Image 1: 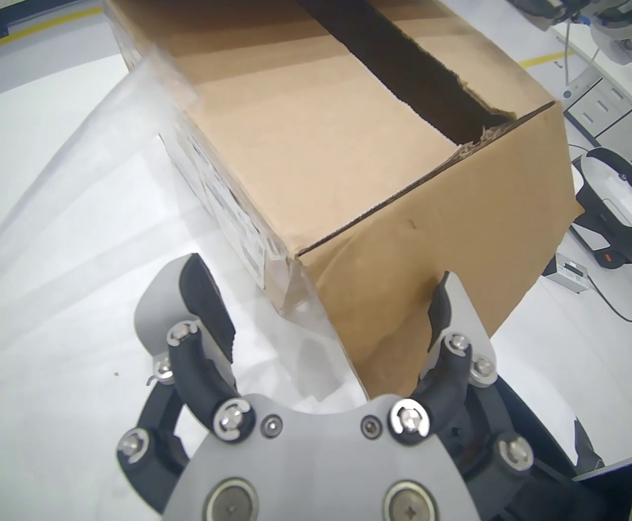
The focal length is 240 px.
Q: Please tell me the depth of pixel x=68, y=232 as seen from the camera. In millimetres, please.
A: 223
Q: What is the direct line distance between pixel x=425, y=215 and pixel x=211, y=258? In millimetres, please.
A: 212
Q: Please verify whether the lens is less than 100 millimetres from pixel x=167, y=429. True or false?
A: True.
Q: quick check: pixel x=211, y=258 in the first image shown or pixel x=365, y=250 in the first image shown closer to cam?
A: pixel x=365, y=250 in the first image shown
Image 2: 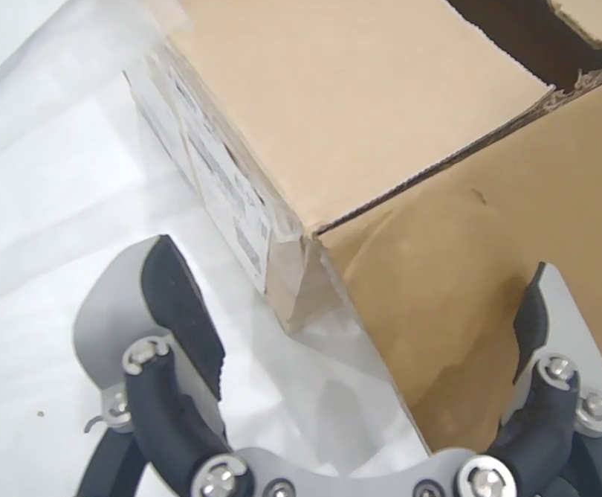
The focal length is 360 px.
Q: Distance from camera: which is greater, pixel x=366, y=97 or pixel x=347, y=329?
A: pixel x=347, y=329
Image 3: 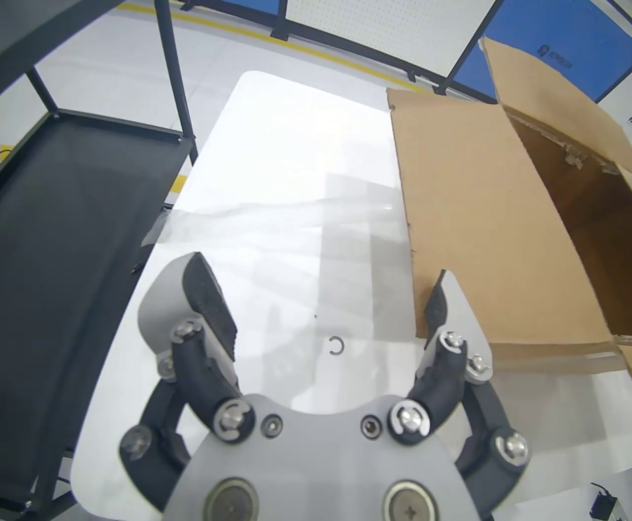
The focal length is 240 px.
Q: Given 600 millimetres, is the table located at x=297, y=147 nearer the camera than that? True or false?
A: True.
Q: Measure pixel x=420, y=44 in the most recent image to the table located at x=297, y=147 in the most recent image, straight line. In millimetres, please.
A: 2253
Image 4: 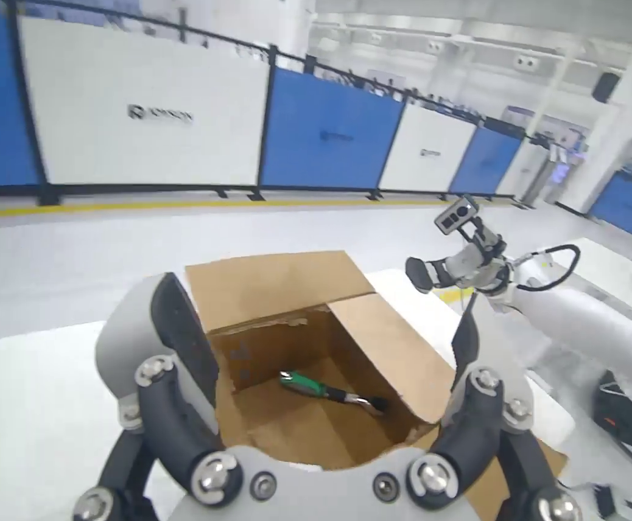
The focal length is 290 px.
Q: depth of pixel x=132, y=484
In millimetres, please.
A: 66
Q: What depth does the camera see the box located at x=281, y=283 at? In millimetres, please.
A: 465
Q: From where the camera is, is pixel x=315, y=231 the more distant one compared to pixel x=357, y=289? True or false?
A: True.
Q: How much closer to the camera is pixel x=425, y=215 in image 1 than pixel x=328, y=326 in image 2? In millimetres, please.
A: 135
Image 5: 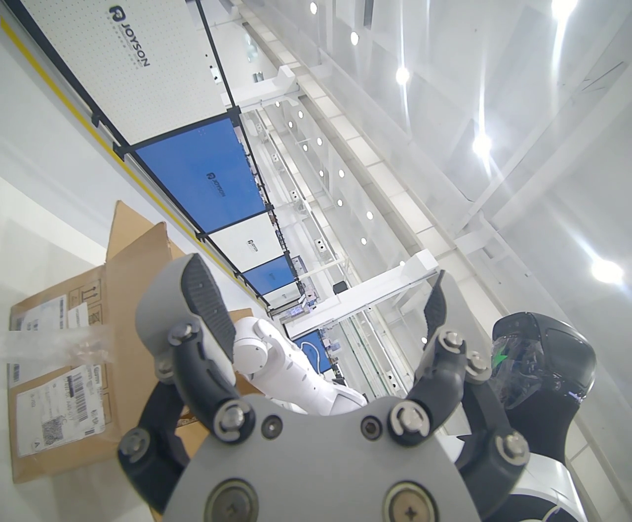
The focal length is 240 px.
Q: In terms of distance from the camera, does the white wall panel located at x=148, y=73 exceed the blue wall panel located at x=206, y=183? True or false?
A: False.
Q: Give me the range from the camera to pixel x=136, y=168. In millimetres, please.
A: 2225
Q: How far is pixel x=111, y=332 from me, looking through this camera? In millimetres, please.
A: 263
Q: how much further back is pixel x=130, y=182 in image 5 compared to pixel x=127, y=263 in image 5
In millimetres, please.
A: 1742
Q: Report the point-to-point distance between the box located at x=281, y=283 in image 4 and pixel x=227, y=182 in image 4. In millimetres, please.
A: 2263
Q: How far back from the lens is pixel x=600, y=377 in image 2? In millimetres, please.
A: 74
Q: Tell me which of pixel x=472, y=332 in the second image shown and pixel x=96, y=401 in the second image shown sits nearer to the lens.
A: pixel x=472, y=332 in the second image shown
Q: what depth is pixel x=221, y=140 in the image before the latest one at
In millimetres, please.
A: 2290
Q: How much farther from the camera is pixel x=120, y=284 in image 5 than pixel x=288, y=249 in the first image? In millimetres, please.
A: 198
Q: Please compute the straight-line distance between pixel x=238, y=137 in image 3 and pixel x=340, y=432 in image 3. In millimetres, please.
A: 372
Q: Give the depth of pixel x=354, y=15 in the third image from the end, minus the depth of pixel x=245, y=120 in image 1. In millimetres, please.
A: 1547
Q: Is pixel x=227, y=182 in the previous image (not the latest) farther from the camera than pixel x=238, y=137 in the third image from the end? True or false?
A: True.
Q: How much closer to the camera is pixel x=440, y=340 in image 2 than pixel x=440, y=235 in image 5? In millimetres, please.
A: 5160
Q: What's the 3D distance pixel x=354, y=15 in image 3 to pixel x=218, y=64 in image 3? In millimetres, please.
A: 1099
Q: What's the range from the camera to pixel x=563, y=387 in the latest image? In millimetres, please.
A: 376
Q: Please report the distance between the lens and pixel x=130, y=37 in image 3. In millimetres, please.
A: 1325
